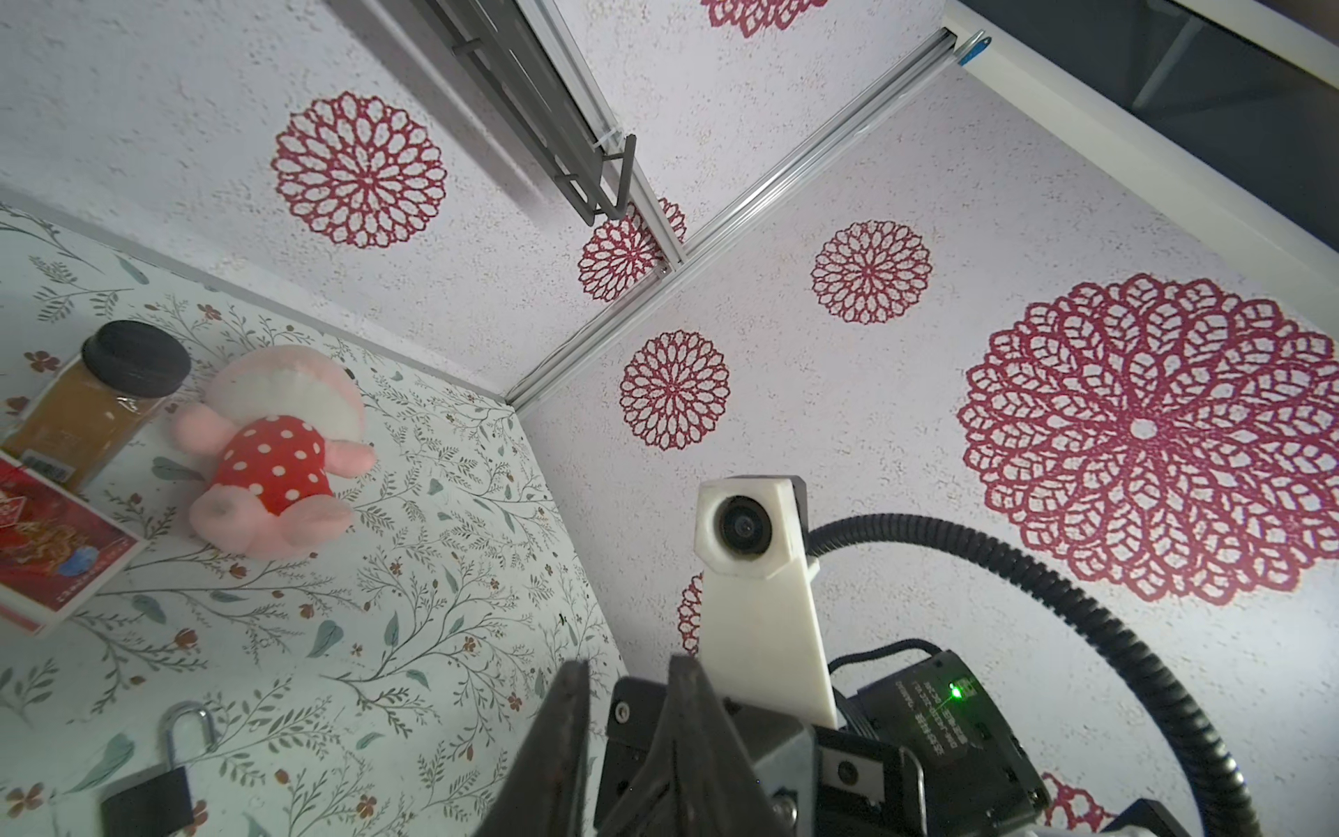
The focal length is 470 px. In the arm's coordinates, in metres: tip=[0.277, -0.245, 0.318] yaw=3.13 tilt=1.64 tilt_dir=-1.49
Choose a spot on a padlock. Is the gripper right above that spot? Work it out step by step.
Padlock: pixel (148, 801)
Where the gripper would land: below the image
Error right in the image ≈ -0.009 m
Error up in the image ≈ 0.095 m
Image right, in the arm's axes = (cos(yaw), sin(yaw)) = (cos(3.13), sin(3.13)) = (-1.000, 0.012)
Image up, in the arm's axes = (-sin(yaw), cos(yaw)) = (-0.012, -1.000)
Move = error right × image right + error up × image up = -0.009 × (-1.000, 0.012) + 0.095 × (-0.012, -1.000) = (0.008, -0.095) m
New position = tip + move = (0.277, -0.245) + (0.008, -0.095) = (0.285, -0.340) m
Distance to move = √(0.008² + (-0.095)²) = 0.095 m
Lined up (within 0.02 m)? 0.095 ≥ 0.02, so no
